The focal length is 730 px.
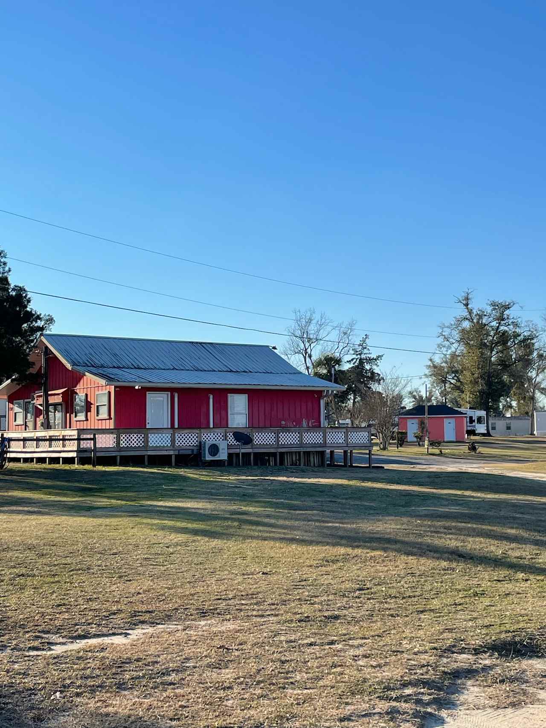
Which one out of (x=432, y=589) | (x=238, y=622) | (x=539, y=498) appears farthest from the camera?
(x=539, y=498)

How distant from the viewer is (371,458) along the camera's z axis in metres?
35.4

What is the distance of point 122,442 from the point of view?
2617 centimetres

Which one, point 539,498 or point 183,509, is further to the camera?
point 539,498

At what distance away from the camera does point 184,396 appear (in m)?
30.5

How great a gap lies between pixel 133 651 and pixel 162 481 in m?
15.5

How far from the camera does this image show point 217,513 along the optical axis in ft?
46.9

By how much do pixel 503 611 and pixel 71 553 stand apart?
18.4ft

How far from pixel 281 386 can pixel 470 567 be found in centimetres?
2237

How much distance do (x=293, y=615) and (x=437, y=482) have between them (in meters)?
16.6

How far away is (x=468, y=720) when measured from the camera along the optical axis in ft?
15.8

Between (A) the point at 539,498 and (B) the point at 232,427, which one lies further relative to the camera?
(B) the point at 232,427

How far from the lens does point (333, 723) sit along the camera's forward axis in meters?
4.64

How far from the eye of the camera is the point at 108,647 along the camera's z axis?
19.7 ft

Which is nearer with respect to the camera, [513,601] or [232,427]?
[513,601]

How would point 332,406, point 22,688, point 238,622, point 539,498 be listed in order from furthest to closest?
1. point 332,406
2. point 539,498
3. point 238,622
4. point 22,688

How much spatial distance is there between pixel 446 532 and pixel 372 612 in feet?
18.2

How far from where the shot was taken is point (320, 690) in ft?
16.9

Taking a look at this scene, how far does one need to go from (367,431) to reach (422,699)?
26.6 metres

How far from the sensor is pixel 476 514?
49.2 ft

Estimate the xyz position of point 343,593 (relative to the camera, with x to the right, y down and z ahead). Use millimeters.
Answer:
(785, 2550, 8086)

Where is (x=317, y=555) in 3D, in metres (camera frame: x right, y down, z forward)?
(0.61, 2.67, 10.12)

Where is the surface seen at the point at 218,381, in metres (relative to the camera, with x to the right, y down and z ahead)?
(-2.30, 0.76, 30.73)
